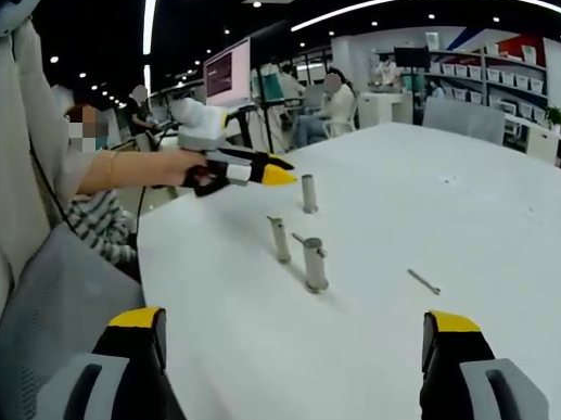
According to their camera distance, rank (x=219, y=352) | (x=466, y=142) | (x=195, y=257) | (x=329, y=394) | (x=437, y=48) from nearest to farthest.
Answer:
(x=329, y=394) → (x=219, y=352) → (x=195, y=257) → (x=466, y=142) → (x=437, y=48)

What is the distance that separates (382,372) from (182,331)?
0.21 metres

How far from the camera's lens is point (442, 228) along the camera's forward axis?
0.29 meters

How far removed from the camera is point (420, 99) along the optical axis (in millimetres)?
3407

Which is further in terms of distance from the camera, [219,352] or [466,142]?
[466,142]

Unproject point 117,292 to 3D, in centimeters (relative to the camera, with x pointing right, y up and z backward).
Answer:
(-22.8, -11.3, -24.6)

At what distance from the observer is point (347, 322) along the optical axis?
7.98 inches

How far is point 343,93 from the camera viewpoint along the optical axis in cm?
215.8

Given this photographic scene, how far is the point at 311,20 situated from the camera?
3915 mm

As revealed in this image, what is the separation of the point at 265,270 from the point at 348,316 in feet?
0.41

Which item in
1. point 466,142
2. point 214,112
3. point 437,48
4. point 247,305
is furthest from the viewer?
point 437,48

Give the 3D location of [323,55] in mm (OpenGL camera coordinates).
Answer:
(1042, 3837, -4721)

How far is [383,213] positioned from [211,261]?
0.28 m

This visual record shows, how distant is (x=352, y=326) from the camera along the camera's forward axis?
198mm

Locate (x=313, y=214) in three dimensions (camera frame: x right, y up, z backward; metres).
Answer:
(0.056, -0.007, -0.392)

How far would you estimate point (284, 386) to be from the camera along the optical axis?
0.15 m

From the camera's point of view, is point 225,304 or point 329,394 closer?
point 329,394

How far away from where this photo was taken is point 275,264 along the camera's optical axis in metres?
0.30

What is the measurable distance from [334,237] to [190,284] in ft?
0.71

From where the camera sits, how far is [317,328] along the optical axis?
204 millimetres

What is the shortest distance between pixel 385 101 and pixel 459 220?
11.880 ft

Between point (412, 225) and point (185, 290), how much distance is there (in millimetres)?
345

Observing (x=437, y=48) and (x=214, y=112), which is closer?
(x=214, y=112)
